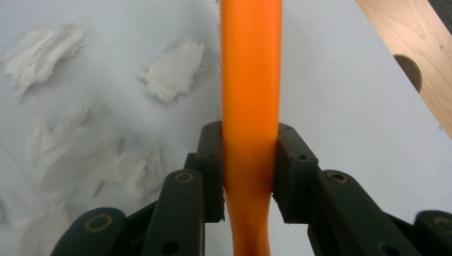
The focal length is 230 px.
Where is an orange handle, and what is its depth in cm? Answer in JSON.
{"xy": [249, 17], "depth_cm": 7.9}
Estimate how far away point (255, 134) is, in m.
0.088
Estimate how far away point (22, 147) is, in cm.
15.6
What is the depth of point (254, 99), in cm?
8.5
